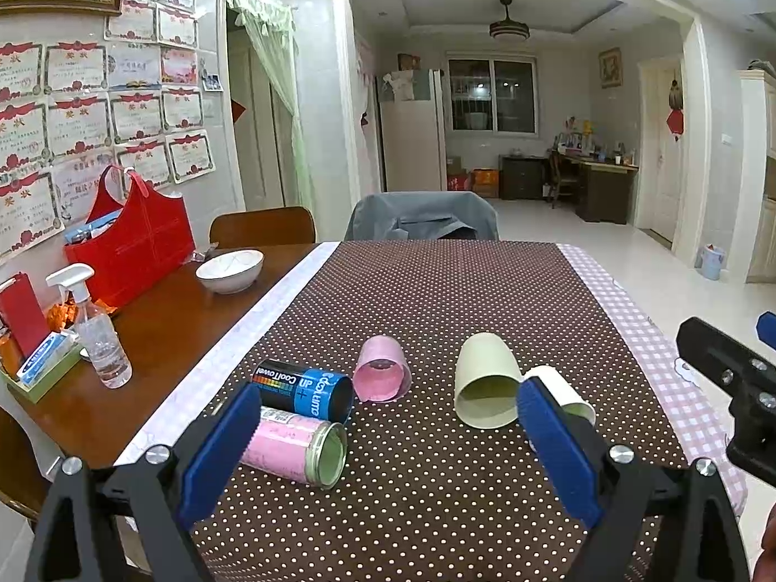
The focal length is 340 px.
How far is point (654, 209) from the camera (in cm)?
304.1
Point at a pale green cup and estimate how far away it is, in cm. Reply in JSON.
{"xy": [485, 387], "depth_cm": 39.4}
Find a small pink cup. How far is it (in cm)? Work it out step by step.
Location: (382, 376)
Opposite edges: (368, 338), (389, 401)
Apparent span = √((389 − 368)² + (401 − 338)²) = 66 px
Real span ≈ 8.4 cm
Depth = focal length × real span / apparent span = 340 × 8.4 / 66 = 43.3 cm
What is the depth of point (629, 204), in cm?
331.9
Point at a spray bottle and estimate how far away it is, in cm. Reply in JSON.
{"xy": [99, 335], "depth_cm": 40.8}
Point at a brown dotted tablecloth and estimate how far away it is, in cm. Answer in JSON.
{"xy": [440, 501], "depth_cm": 27.5}
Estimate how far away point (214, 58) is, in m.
1.223
